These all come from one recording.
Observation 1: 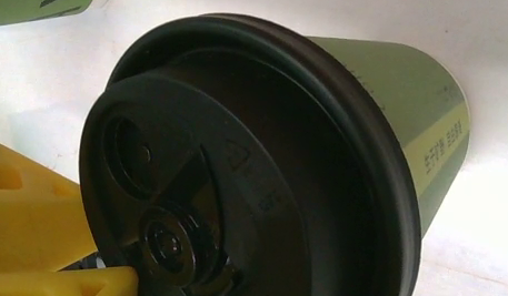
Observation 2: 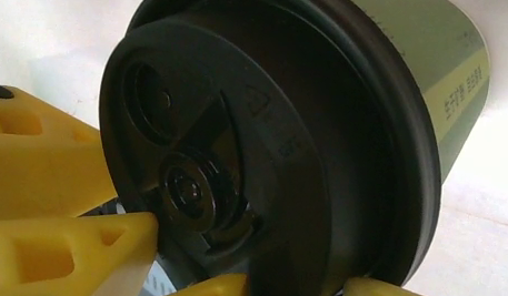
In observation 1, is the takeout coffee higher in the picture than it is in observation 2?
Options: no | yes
no
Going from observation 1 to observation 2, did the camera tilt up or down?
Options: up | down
down
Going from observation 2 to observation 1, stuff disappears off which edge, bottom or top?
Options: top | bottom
bottom
